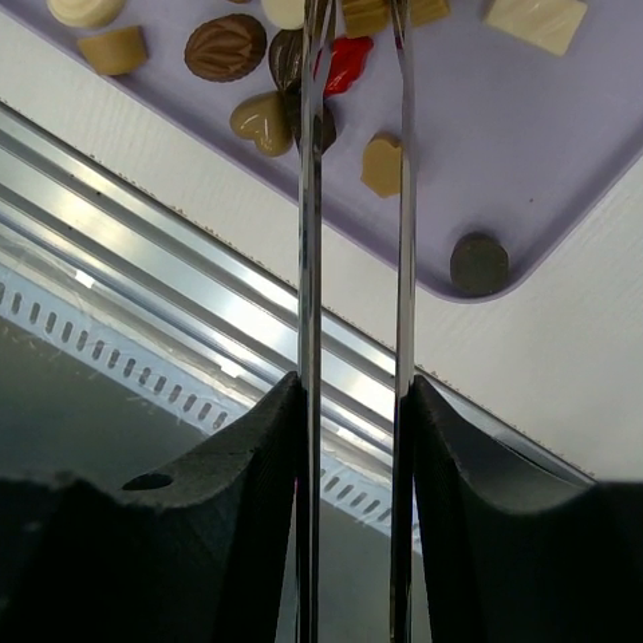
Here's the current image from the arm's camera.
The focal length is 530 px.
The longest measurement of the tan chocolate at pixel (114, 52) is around 2.4 cm.
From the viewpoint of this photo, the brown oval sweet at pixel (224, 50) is 21.8 cm away.
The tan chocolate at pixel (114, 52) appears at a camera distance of 22.1 cm.
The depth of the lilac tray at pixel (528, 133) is 22.9 cm.
